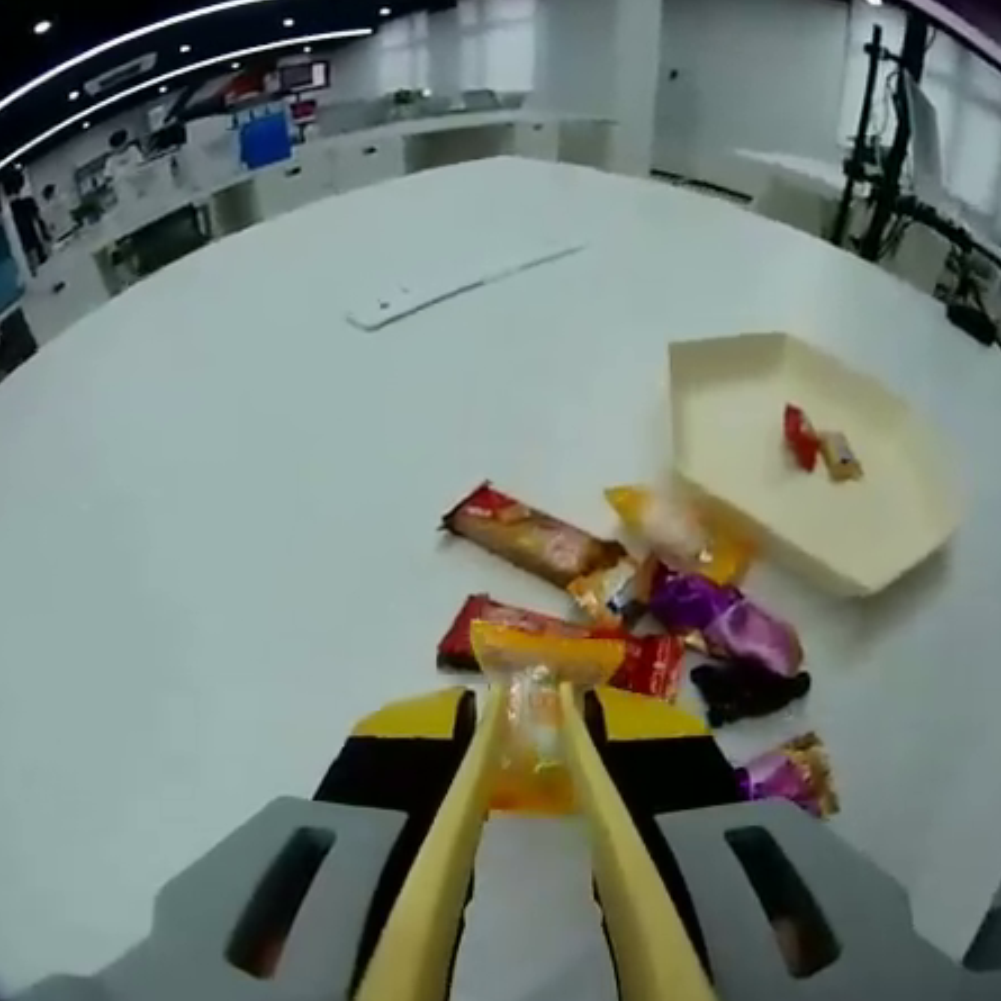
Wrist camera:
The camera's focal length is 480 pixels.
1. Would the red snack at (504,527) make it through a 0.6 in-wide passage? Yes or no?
no
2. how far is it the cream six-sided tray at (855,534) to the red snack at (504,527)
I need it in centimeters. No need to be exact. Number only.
20
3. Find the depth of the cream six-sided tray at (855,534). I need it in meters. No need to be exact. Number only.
0.22
